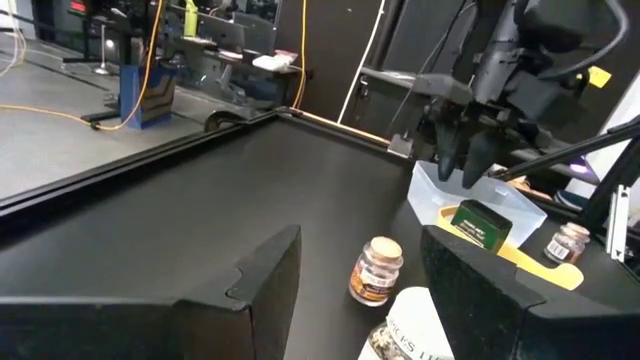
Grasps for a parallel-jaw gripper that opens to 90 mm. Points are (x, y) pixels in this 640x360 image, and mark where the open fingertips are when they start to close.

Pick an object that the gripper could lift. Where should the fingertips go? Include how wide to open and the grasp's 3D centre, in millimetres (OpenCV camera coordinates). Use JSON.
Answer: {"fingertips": [[344, 265], [408, 277]], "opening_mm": 67, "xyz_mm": [52, 85, 312]}

